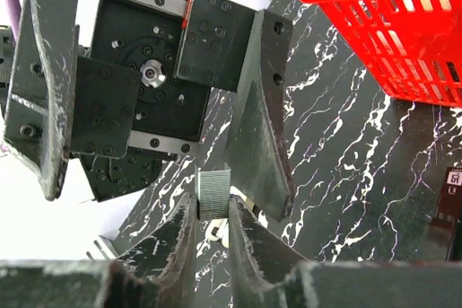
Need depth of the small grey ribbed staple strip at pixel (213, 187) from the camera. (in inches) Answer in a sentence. In this image, the depth of the small grey ribbed staple strip at pixel (213, 187) is roughly 5 inches.
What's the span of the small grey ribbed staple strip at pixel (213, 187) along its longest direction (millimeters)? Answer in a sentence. The overall length of the small grey ribbed staple strip at pixel (213, 187) works out to 19 millimeters.
